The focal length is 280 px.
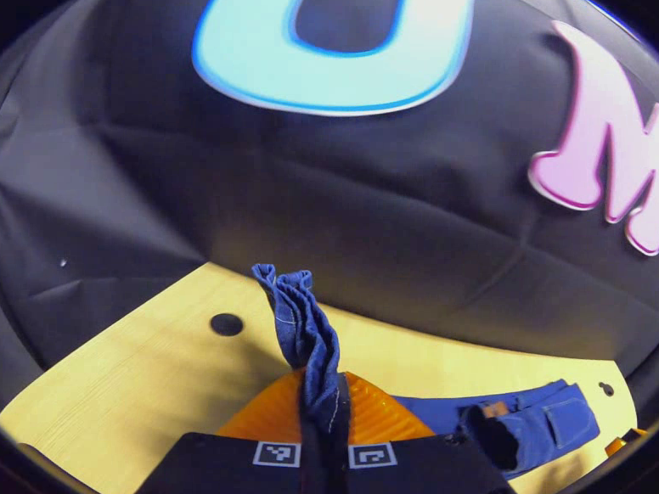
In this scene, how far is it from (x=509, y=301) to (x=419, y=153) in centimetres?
29.4

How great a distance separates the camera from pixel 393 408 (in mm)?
95

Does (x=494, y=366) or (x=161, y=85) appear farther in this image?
(x=494, y=366)

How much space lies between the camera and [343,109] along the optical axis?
23.2cm

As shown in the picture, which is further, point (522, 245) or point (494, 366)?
point (494, 366)

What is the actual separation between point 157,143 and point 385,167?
1.042ft

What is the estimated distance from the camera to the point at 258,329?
1.320 feet

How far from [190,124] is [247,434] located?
13.95 inches

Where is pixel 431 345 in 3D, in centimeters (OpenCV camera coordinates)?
(18.7, 20.3, 44.2)

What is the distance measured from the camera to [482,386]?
1.160ft

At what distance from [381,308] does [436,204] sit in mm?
235

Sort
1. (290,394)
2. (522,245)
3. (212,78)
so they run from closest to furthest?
(290,394) < (212,78) < (522,245)

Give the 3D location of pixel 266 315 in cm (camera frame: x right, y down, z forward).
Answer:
(-10.7, 13.2, 43.9)

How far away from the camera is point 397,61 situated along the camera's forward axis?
0.20 meters

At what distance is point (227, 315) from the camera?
0.42m

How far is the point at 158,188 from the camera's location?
0.37 meters

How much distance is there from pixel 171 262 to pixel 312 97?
1.464 ft

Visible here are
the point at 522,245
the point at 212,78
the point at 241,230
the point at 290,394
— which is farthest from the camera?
the point at 241,230

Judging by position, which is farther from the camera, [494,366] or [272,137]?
[494,366]

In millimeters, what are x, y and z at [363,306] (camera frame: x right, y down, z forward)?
(59, 115, 449)

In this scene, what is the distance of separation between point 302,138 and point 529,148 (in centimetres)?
24.6

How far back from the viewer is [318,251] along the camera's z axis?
38.3cm

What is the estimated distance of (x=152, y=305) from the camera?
1.271 feet
